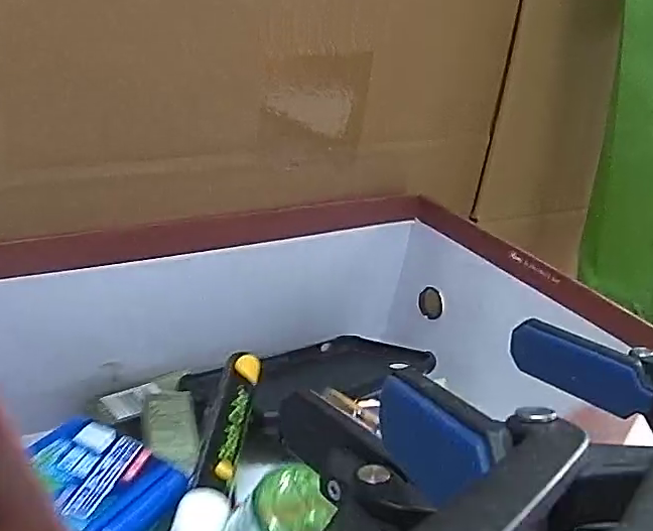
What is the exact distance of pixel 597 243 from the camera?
0.49 meters

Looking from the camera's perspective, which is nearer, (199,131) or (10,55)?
(10,55)

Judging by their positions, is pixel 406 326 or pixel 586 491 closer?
pixel 586 491

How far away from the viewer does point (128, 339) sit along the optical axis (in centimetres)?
35.6

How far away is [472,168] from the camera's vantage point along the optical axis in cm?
48.8

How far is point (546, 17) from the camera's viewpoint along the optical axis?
466 mm

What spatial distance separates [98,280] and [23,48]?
0.11 m

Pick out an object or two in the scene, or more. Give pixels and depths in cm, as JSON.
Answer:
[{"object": "flat black case", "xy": [319, 369], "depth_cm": 41.3}, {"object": "red box", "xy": [268, 230], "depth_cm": 38.5}, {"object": "blue packet", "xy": [112, 479], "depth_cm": 25.7}]

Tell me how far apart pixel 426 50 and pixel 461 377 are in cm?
19.0

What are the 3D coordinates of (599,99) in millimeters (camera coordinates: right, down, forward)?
(214, -120, 542)

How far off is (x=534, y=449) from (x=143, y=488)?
0.20 m

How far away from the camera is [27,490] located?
184 millimetres

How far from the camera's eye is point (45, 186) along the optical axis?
295 mm

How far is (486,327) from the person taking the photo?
1.387ft

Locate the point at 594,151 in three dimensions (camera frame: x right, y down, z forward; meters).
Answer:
(0.216, -0.084, 0.566)

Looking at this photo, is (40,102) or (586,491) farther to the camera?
(40,102)

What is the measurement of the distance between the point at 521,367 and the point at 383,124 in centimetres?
19.1

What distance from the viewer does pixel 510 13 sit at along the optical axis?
1.456ft
